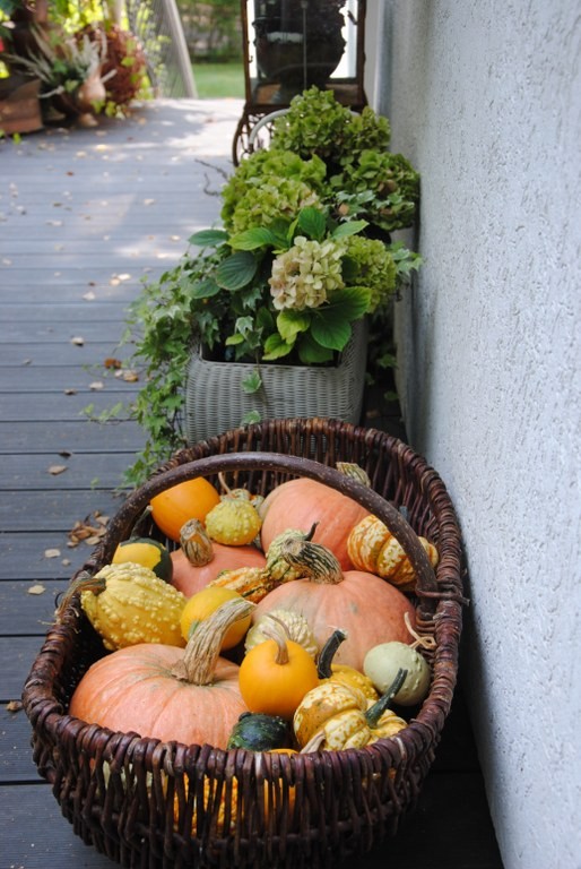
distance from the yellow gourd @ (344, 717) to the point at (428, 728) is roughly 0.09 meters
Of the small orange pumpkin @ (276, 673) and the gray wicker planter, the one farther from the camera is the gray wicker planter.
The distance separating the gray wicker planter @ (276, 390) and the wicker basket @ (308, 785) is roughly 0.78 meters.
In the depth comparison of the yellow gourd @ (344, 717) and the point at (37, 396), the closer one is the yellow gourd @ (344, 717).
